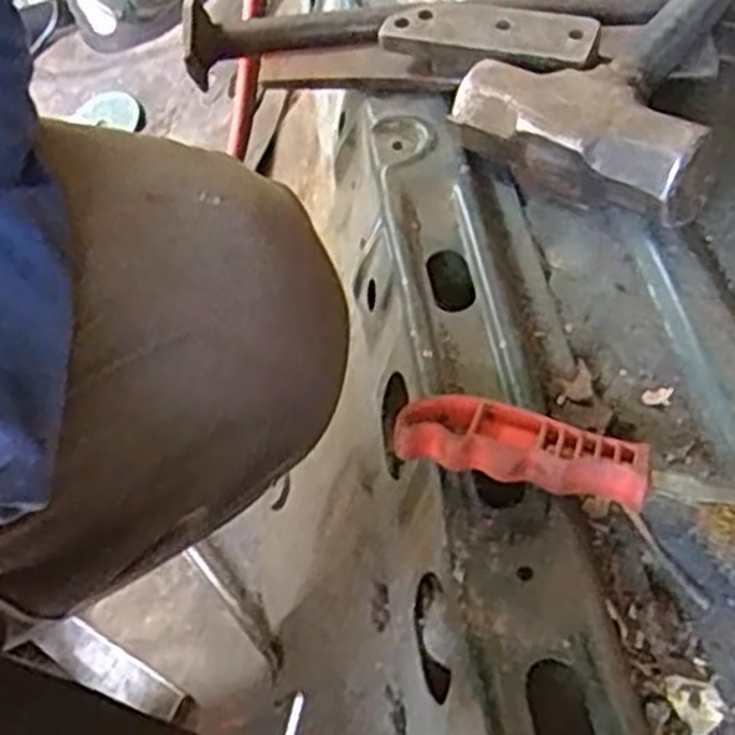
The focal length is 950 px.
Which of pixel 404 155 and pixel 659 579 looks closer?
pixel 659 579

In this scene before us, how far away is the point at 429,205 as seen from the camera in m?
0.473

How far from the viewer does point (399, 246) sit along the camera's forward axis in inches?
18.24

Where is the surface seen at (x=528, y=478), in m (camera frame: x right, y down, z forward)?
(0.060, 0.040, 0.356)

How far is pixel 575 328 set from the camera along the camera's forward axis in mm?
428

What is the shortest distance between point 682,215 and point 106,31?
0.797 metres

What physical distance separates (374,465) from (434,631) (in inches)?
3.81

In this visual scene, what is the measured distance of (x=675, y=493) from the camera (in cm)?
34.7

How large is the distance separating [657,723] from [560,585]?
0.054 m

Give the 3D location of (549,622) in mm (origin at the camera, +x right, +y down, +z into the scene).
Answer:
(64, 88, 339)

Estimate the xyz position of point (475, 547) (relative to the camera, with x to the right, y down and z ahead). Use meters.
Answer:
(0.041, 0.066, 0.360)

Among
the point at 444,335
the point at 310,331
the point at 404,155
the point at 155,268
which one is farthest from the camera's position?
the point at 404,155

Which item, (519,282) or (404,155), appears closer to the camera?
(519,282)

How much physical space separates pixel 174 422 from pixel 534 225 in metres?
0.237

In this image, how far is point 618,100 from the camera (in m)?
0.434

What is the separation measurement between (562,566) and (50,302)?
0.200m

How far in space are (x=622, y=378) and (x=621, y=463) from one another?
0.207ft

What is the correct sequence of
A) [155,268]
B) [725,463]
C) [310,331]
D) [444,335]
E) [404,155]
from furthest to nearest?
[404,155], [444,335], [725,463], [310,331], [155,268]

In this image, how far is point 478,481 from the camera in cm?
37.4

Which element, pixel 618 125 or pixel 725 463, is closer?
pixel 725 463

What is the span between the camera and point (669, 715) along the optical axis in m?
0.323

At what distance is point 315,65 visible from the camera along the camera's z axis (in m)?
0.543

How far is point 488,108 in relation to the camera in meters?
0.461
